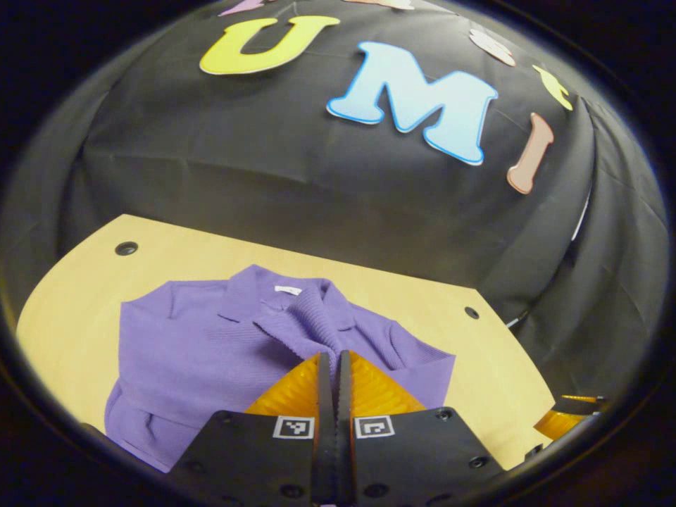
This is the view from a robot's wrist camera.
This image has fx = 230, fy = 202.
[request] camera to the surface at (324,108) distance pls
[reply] Approximately 0.328 m
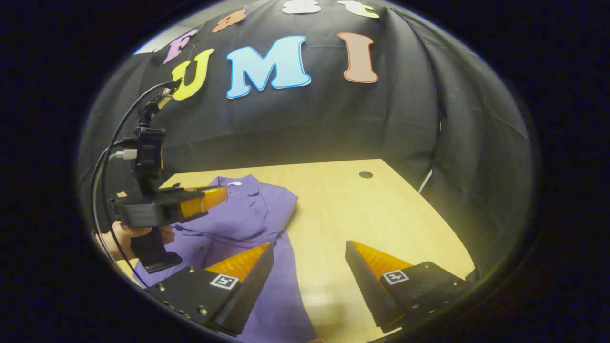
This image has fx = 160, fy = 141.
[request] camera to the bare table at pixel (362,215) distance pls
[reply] Approximately 0.373 m
